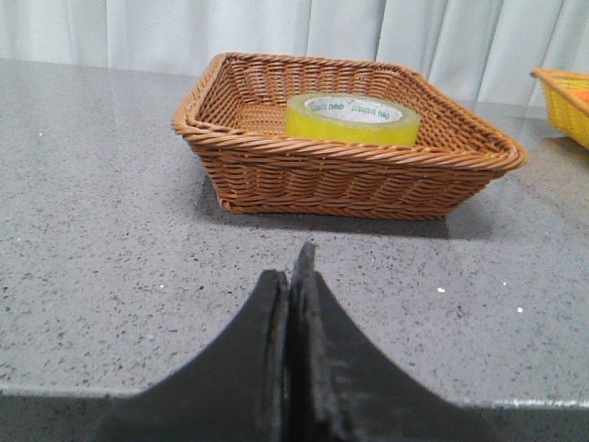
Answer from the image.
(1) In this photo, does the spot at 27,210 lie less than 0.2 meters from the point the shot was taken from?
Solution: No.
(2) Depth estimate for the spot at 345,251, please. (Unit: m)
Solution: Approximately 0.296 meters.
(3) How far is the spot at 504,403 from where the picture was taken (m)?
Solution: Approximately 0.197 meters.
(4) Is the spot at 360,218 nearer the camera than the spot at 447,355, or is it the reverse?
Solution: The spot at 447,355.
